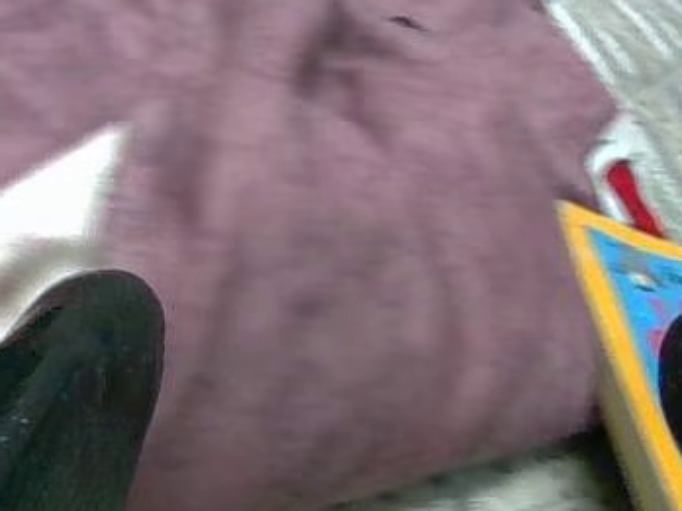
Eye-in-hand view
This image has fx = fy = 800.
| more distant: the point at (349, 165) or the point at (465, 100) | the point at (465, 100) |
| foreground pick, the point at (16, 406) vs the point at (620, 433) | the point at (16, 406) |
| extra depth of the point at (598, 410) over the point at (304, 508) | 6.4 cm |
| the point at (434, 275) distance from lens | 18.1 cm |
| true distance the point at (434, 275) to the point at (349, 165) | 3.2 cm |
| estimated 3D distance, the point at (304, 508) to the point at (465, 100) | 14.5 cm |
